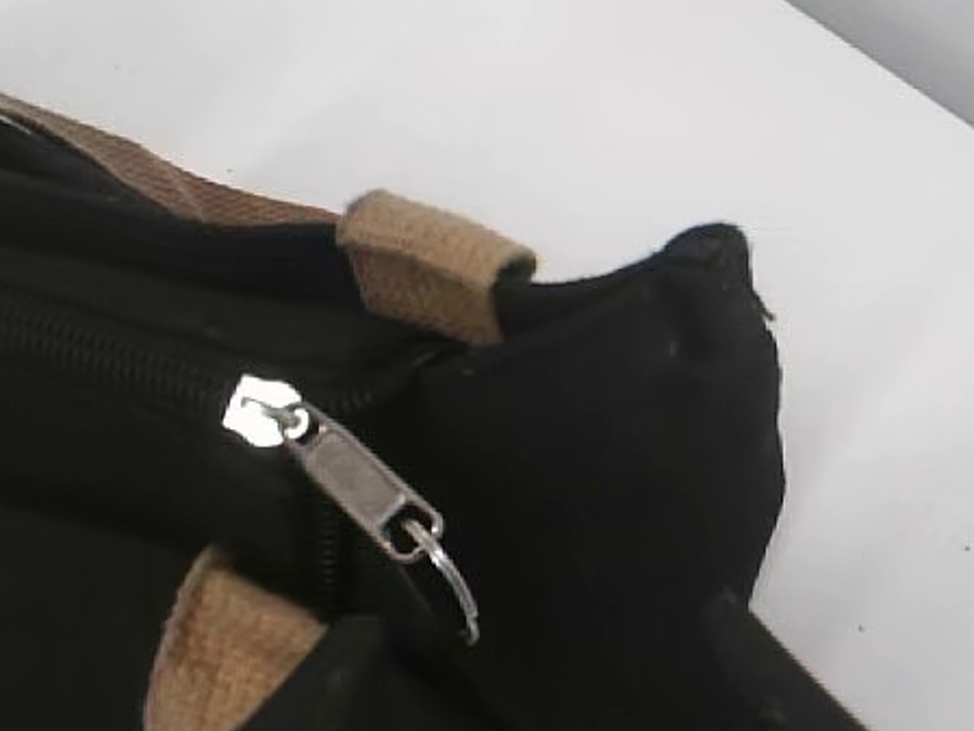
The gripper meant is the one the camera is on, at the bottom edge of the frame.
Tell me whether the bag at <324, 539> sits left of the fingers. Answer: Yes
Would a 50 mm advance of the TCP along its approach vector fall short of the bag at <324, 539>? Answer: No
